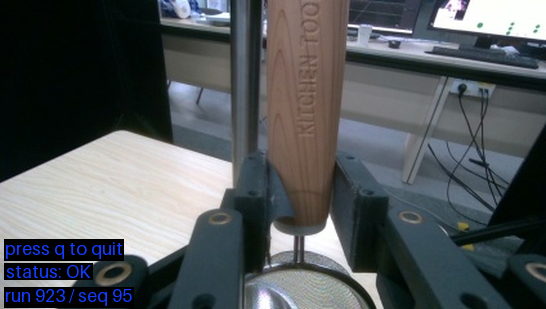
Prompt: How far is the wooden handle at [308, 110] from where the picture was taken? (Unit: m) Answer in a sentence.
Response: It's 0.086m away.

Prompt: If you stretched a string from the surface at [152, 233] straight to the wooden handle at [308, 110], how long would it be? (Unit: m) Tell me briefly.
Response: Approximately 0.437m.

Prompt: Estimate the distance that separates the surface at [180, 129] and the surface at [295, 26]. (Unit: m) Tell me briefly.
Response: ~2.152m

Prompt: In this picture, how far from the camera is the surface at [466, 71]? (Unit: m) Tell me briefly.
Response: Depth: 0.893m.

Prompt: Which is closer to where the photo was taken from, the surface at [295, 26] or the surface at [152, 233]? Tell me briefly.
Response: The surface at [295, 26], I think.

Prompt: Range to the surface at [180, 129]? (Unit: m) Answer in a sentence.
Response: Its depth is about 2.111m.

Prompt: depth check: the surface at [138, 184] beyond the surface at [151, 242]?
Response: yes

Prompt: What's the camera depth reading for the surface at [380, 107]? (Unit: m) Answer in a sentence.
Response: It's 1.506m away.

